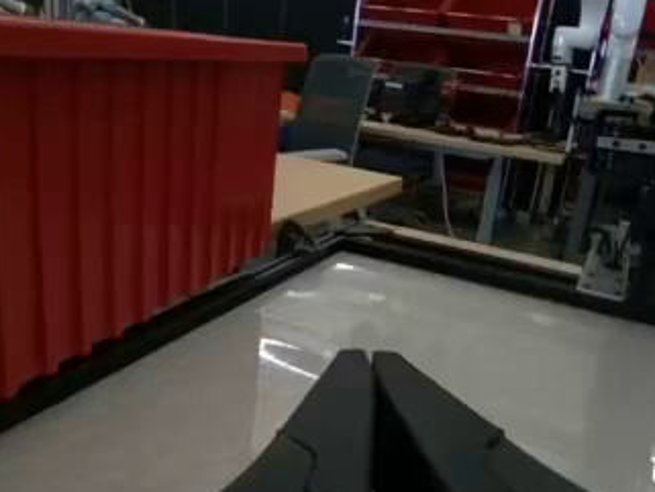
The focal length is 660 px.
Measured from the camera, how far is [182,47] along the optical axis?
0.448 m

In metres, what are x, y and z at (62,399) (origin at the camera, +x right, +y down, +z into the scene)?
(-0.180, 0.104, 0.444)

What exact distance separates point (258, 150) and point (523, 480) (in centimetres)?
56.5

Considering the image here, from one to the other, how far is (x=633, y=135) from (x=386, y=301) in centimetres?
27.6

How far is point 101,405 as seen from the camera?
0.439 meters

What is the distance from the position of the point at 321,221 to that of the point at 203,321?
35.1 cm

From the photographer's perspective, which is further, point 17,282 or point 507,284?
point 507,284

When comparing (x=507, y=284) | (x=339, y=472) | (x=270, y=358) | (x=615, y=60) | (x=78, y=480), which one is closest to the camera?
(x=339, y=472)

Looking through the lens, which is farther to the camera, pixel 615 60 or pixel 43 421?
pixel 615 60

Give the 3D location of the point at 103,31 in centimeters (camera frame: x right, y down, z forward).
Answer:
(-12.4, -11.8, 36.9)

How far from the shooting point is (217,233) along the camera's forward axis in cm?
57.1

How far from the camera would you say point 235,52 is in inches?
20.26

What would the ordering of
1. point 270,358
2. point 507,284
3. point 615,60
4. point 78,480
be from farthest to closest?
point 615,60 > point 507,284 > point 270,358 > point 78,480

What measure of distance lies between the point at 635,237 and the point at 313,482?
723 millimetres

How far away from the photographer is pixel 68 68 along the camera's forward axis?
36.3cm

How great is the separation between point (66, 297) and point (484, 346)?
0.362 meters

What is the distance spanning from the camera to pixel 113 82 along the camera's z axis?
0.402m

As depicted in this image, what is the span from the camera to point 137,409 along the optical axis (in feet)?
1.445

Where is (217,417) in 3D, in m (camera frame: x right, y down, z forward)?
(-0.074, 0.115, 0.439)

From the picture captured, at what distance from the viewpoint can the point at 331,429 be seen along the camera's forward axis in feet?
0.250

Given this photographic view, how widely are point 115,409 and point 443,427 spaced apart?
15.85 inches

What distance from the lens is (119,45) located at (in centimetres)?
38.5
